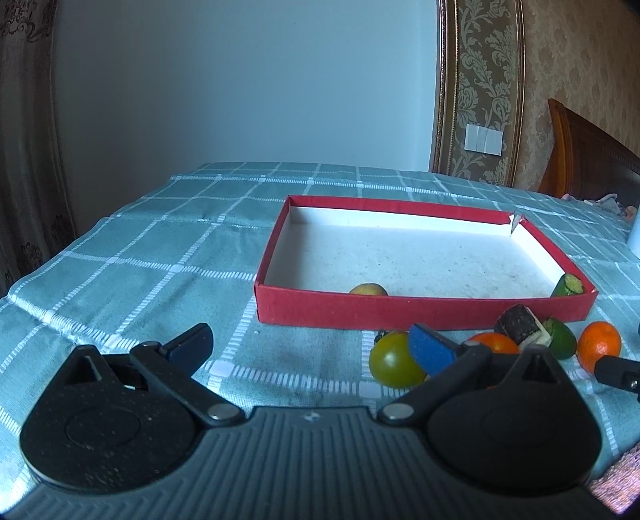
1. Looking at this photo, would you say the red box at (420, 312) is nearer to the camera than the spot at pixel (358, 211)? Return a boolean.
True
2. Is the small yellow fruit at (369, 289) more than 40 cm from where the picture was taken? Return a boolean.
False
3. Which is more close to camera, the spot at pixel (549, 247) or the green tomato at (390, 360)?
The green tomato at (390, 360) is nearer.
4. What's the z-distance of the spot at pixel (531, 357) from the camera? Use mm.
It's about 76 mm away.
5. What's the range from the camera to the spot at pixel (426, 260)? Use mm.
289 mm or so.
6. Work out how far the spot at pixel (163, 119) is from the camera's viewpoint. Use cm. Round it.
Close to 74 cm.
